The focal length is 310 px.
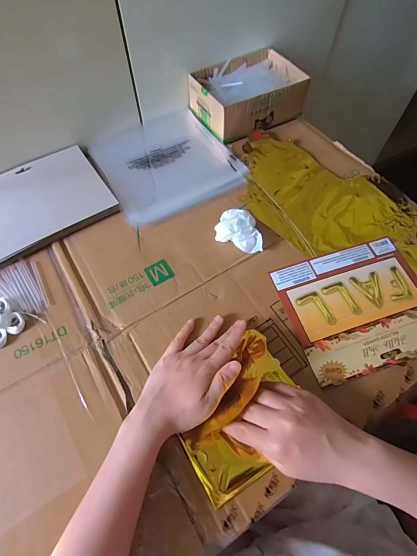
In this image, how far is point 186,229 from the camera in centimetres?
46.9

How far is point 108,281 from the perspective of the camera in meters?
0.425

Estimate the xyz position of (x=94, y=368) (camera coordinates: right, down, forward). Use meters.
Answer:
(-0.137, 0.109, 0.368)

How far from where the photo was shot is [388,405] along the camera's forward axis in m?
0.354

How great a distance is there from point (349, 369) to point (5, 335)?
16.69 inches

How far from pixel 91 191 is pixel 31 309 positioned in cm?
20.3

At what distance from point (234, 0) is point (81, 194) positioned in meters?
0.485

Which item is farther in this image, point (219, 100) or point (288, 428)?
point (219, 100)

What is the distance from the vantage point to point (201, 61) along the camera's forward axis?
64.7 centimetres

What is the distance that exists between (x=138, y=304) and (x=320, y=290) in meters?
0.244

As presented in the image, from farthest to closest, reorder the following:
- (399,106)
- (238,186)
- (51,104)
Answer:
(399,106), (51,104), (238,186)

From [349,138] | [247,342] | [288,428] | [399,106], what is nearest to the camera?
[288,428]

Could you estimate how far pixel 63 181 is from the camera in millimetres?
500

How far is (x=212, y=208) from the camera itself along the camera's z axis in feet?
1.613

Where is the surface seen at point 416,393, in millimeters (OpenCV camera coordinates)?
(461, 257, 682)

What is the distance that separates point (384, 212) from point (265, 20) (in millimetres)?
469

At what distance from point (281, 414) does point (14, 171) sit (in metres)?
0.543

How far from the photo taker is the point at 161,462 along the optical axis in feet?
1.068

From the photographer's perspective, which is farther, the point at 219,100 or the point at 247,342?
the point at 219,100

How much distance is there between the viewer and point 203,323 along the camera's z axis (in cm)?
39.6

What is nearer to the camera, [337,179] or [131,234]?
[131,234]

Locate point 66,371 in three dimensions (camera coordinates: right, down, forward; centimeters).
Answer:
(-16.9, 11.2, 36.7)

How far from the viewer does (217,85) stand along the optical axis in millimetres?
559
